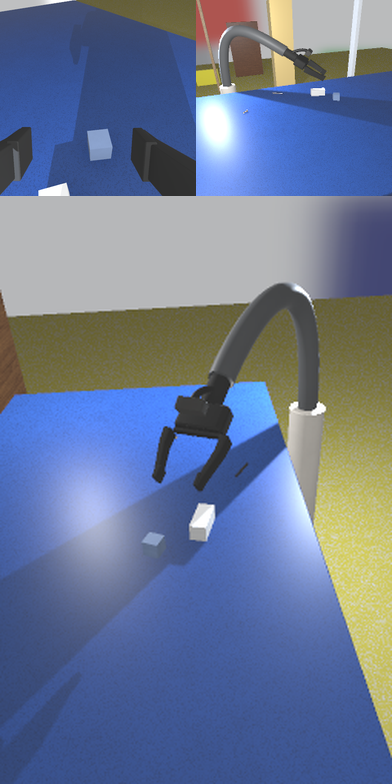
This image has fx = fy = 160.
What left/right and up/down correction puts the cube at (99, 144) dead ahead of the jaws?
A. right: 2.2 cm / up: 4.3 cm
B. left: 2.2 cm / down: 4.3 cm
C. right: 2.2 cm / down: 4.3 cm
D. left: 2.2 cm / up: 4.3 cm

C. right: 2.2 cm / down: 4.3 cm

Along the line the hand is pointing, how far ahead of the fingertips does the cube at (99, 144) lie?
A. 8.5 cm
B. 1.8 cm
C. 3.0 cm
D. 5.0 cm

A. 8.5 cm

